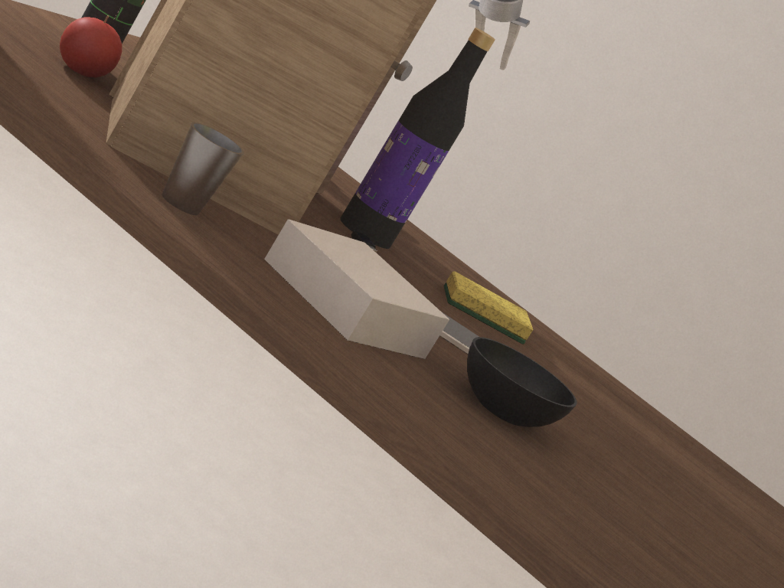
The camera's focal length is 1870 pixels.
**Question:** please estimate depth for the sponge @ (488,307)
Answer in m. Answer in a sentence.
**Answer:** I'd say 2.35 m.

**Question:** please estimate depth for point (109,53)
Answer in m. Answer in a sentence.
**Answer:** I'd say 2.33 m.

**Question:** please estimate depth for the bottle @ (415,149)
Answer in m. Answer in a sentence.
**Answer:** I'd say 2.37 m.

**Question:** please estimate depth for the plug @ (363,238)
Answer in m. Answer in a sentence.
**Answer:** I'd say 2.36 m.

